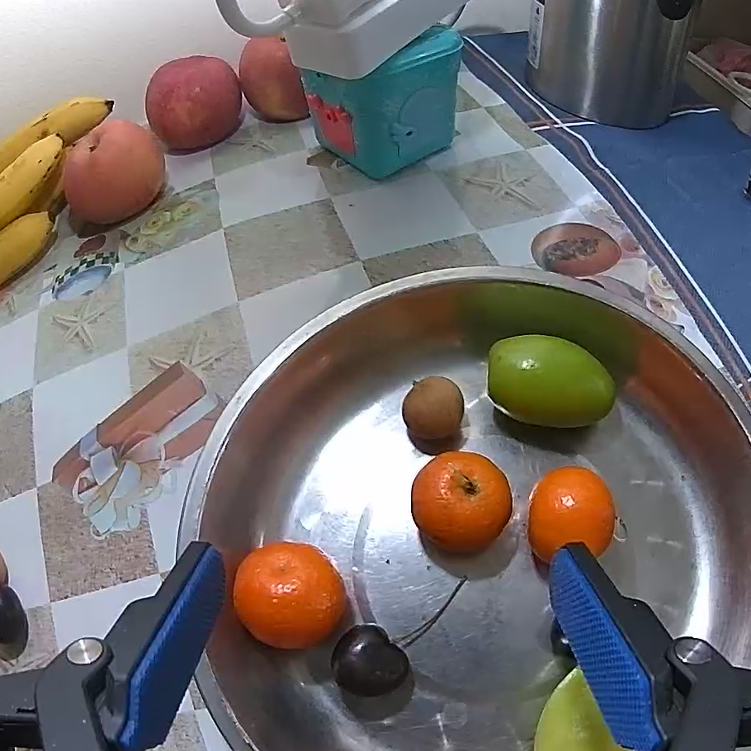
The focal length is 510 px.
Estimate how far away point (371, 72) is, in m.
0.215
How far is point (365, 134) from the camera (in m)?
0.258
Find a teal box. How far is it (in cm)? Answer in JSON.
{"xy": [384, 121], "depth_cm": 24.8}
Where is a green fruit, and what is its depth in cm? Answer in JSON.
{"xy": [540, 379], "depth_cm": 19.1}
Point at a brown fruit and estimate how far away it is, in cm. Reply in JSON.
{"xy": [434, 404], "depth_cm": 20.0}
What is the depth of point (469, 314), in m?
0.217
